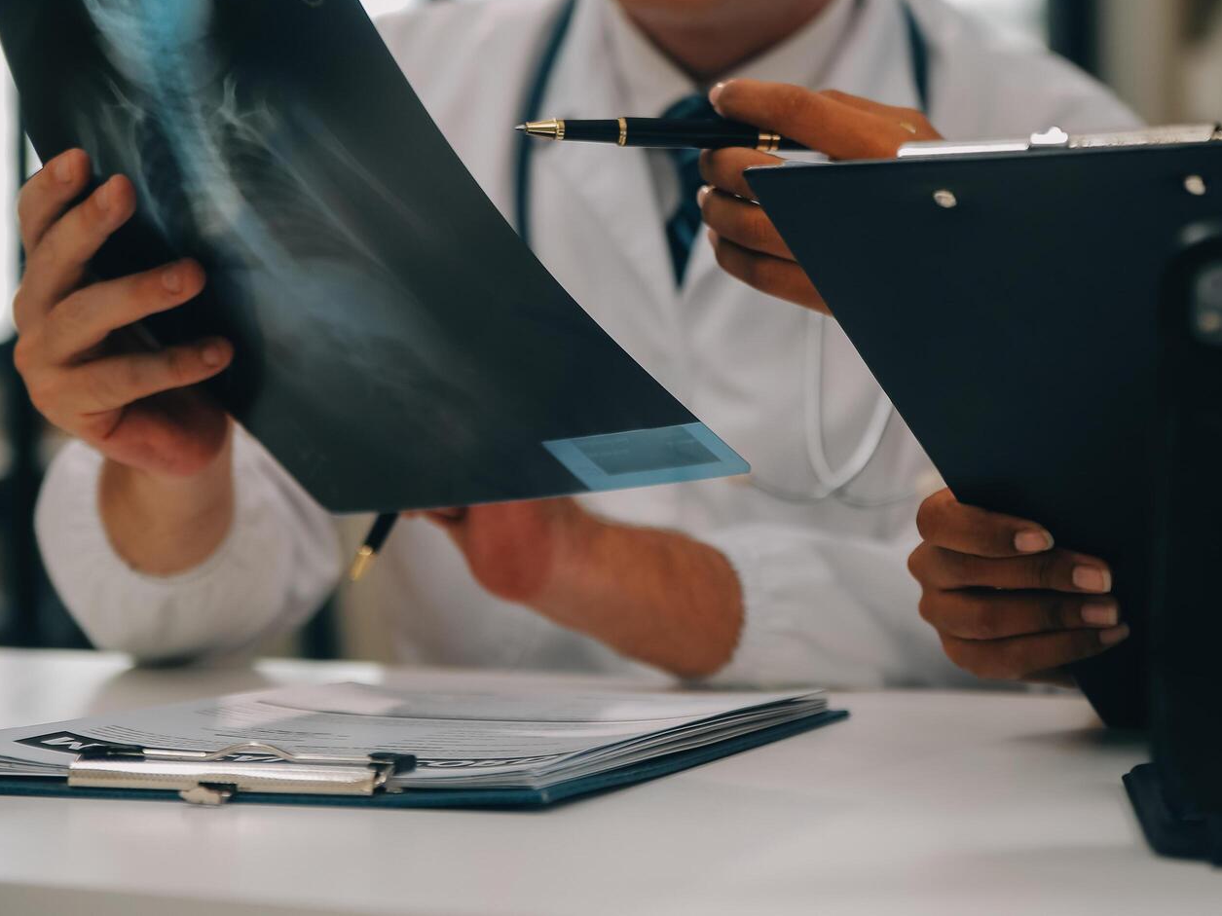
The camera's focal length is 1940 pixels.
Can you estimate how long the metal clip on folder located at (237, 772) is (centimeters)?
about 11.1 centimeters
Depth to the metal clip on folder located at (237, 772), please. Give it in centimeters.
about 63.0 centimeters
